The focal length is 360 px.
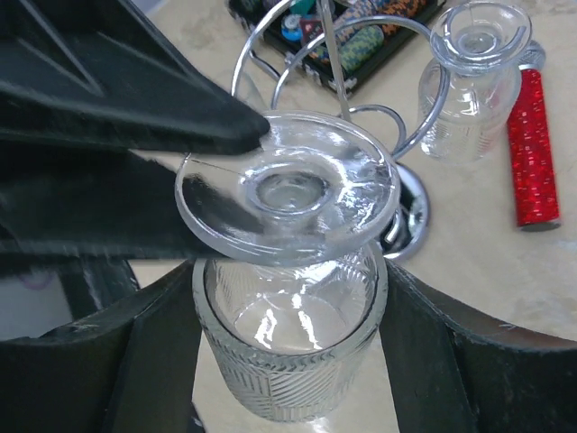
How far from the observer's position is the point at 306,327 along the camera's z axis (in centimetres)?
11.1

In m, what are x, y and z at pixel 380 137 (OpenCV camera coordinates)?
(0.113, -0.113, 0.474)

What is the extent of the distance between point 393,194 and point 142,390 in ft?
0.246

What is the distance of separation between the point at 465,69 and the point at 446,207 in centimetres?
23.2

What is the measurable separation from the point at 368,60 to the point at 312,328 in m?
0.455

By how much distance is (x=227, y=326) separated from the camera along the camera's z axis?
0.362 ft

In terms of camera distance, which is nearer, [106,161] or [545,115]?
[106,161]

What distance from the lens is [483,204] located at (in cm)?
40.9

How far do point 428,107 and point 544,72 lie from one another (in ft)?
0.967

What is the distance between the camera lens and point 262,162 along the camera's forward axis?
102mm

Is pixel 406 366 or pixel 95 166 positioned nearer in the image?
pixel 406 366

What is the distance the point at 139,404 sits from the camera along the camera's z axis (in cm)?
7.6

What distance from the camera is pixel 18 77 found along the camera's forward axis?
0.224 feet

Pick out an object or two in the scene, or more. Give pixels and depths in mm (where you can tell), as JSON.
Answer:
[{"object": "chrome wine glass rack", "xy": [335, 54]}, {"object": "clear ribbed wine glass", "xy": [288, 361]}, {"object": "red glittery cylinder", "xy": [532, 144], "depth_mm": 383}]

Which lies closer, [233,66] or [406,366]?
[406,366]

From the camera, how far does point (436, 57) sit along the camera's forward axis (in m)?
0.218

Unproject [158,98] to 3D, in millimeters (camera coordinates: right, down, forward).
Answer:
(-27, -24, 70)

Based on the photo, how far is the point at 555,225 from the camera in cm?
36.0
